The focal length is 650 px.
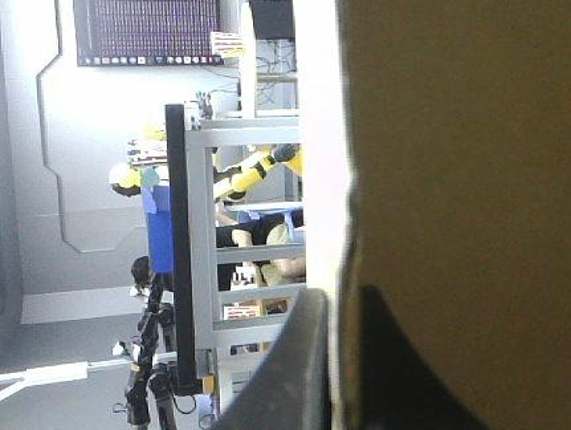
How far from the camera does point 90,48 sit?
482.8cm

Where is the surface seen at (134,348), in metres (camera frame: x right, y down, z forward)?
(-0.462, 0.408, 2.114)

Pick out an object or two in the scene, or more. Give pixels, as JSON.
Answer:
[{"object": "board", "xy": [553, 143]}]

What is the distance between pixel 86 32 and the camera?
479.6cm

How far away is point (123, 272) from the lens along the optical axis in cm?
531.1

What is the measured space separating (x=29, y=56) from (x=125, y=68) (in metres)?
0.650

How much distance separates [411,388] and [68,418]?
4.361 metres

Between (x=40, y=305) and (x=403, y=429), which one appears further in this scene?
(x=40, y=305)

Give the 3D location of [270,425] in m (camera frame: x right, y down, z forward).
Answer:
(-0.002, 0.024, 0.077)

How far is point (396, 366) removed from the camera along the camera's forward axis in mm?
88

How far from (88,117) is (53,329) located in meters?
1.606

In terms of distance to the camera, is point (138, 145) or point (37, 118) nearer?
point (138, 145)

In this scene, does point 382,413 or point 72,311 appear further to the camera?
point 72,311

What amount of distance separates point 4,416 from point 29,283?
4.294 feet

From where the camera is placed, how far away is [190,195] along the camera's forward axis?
1.806 metres

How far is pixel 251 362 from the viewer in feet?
7.194

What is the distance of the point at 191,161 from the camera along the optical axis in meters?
1.792

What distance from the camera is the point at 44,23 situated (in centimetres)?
476.6
